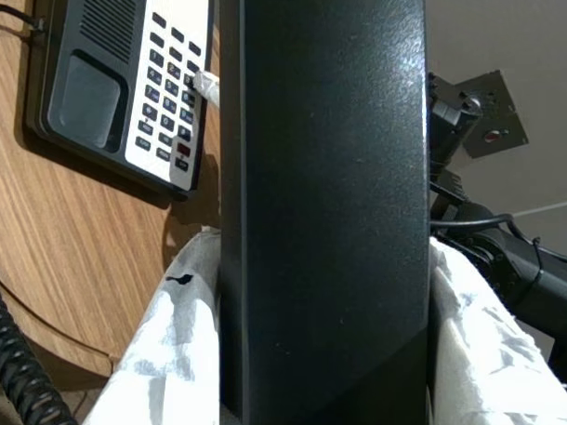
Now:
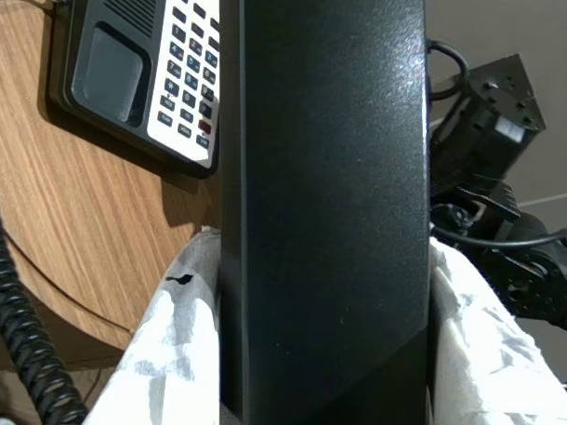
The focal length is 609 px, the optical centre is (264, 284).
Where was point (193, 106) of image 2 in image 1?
[172, 130]
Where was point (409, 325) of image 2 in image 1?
on the gripper
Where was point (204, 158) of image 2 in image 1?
[184, 181]
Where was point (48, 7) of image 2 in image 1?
[25, 35]
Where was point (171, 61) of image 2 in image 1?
[149, 86]
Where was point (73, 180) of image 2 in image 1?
[51, 207]
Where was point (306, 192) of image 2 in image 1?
moved
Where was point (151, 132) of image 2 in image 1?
[129, 157]
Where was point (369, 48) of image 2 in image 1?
moved
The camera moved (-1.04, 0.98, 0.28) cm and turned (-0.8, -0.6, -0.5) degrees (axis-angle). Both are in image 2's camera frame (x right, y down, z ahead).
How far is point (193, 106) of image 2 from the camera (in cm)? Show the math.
Match in image 1: (172, 130)
Lens distortion: small
Without the rotation = (172, 130) rotated by (0.8, 0.6, 0.5) degrees = (180, 120)
Shift in y = 120 - 106 = 14 px
Pixels from centre = 120 - 284 = -164 px
Depth = (focal length * move down - pixels from centre * move ahead) / shift = (609 * 0.98 - (-164) * 0.28) / 14 = (596.82 - (-45.92)) / 14 = 642.74 / 14 = 45.9 cm
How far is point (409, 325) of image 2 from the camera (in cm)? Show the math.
Match in image 1: it moves with the camera, so can't triangulate
Depth ≈ 9.6 cm
